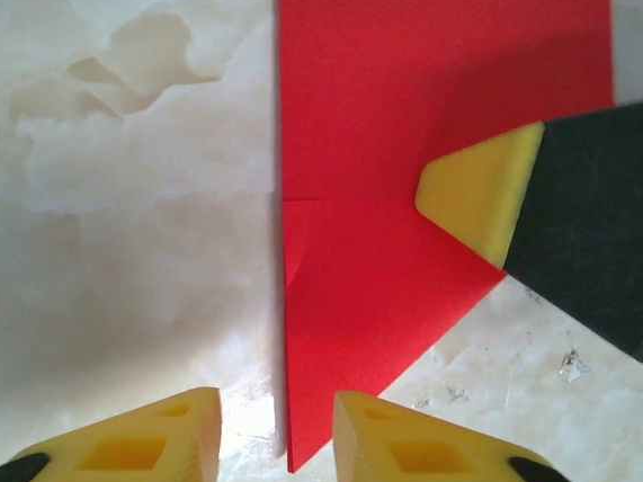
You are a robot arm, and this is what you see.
How much does the wrist need to advance for the fingertips to be even with the red paper at (407,70) (mm)? Format: JSON
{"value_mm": 109}
From the wrist camera, does the red paper at (407,70) show up left or right of the gripper? Format: JSON
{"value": "right"}
